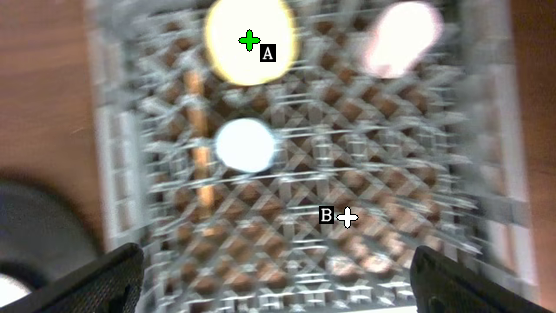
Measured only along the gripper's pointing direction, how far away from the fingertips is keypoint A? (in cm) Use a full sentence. Along where the gripper points, the separation between its tips and keypoint A is 30.4 centimetres.
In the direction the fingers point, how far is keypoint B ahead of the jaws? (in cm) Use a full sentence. The along-axis distance from the fingertips to keypoint B works out to 27.4 centimetres.
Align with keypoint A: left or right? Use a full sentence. Relative to the end effector, keypoint A falls on the left.
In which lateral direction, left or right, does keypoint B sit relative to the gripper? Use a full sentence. Relative to the end effector, keypoint B falls on the right.
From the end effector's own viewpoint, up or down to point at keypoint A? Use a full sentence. In the wrist camera frame, the gripper points at keypoint A by going up.
